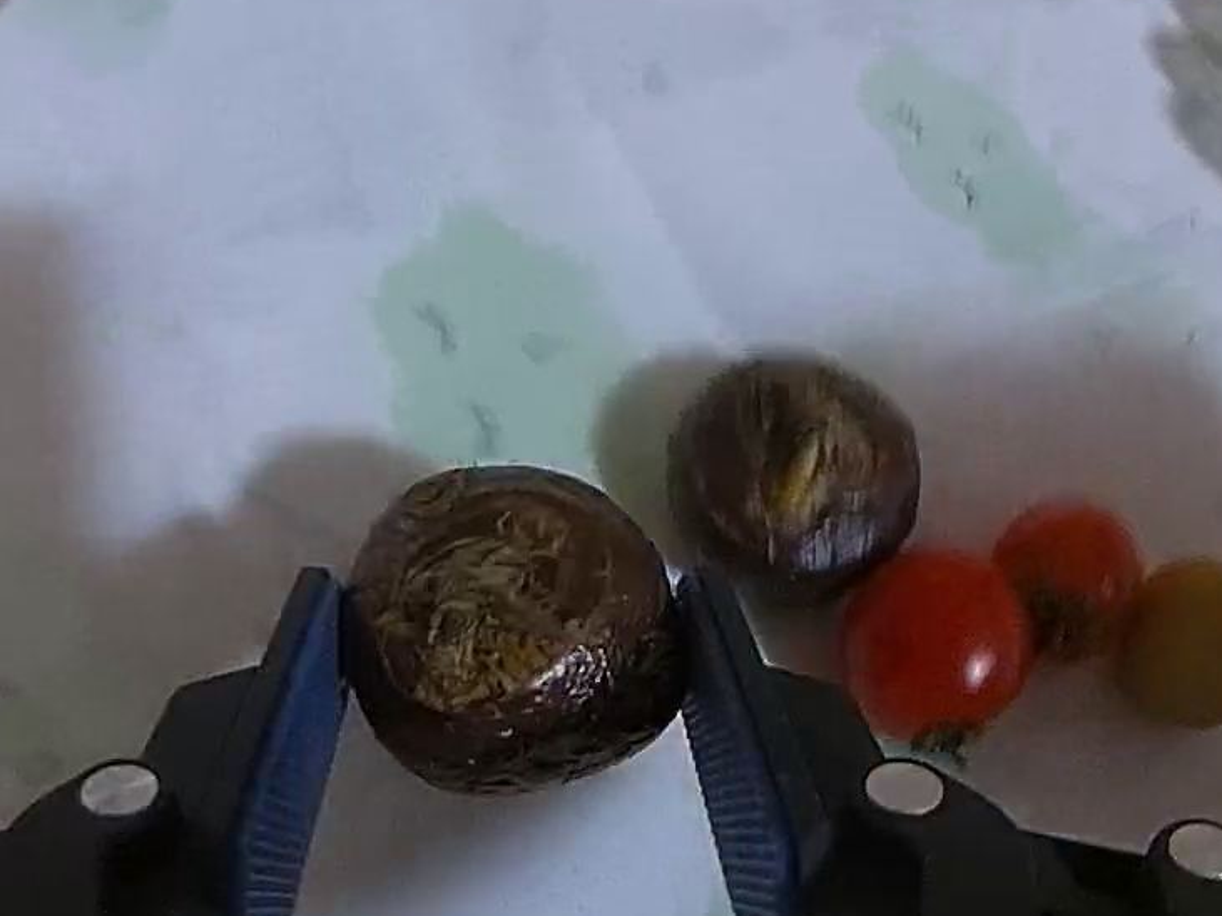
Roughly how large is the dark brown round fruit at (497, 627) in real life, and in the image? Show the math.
Actual size ~ 3.6 cm
Endpoints: (351, 655), (668, 596)
Size in pixels = sqrt((668 - 351)**2 + (655 - 596)**2) = 322 px
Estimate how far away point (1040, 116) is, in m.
0.233
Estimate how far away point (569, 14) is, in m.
0.243
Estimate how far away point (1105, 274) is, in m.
0.201
